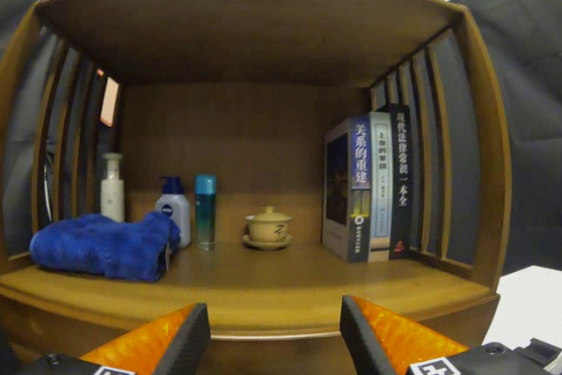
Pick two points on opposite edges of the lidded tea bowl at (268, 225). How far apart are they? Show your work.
Real size ≈ 7.6 cm
Edge pixels: (244, 228), (288, 228)
Size in the image = 288 - 244 = 44 px
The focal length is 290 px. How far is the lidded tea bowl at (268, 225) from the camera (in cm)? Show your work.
Distance = focal length × real size / size in the image = 290 × 7.6 / 44 = 50.1 cm
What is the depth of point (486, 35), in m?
0.926
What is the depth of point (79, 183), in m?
0.396
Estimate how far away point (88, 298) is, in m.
0.222
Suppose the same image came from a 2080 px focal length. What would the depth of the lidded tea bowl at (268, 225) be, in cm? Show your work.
Distance = focal length × real size / size in the image = 2080 × 7.6 / 44 = 359.3 cm
